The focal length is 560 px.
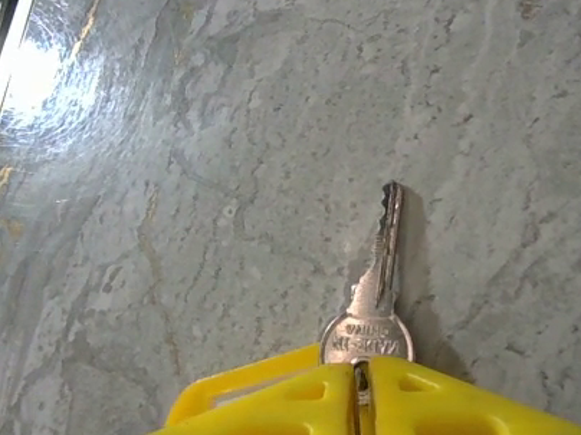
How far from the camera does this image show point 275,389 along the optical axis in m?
0.083

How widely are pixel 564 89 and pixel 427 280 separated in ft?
0.146

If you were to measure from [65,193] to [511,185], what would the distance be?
0.120 m

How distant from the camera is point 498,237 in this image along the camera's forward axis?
99mm

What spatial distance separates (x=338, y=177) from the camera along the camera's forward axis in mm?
119

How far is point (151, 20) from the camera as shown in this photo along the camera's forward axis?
0.547 feet

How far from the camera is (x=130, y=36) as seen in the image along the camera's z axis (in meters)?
0.170

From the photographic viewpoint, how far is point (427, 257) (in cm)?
10.4

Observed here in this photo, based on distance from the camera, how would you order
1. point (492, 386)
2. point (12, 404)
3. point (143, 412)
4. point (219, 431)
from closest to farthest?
point (219, 431) < point (492, 386) < point (143, 412) < point (12, 404)

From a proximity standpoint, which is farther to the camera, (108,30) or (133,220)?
(108,30)

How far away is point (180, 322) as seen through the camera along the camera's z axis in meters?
0.130

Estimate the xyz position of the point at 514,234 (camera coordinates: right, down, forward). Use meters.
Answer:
(0.040, 0.003, 0.097)

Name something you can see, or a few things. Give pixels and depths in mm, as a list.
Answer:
- silver key (383, 262): 108 mm

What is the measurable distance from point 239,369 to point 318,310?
21 mm

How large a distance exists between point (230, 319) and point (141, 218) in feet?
0.128

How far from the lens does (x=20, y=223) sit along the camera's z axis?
0.169 m

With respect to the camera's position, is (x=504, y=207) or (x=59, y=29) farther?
(x=59, y=29)

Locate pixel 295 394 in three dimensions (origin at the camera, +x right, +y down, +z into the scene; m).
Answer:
(0.001, 0.025, 0.081)
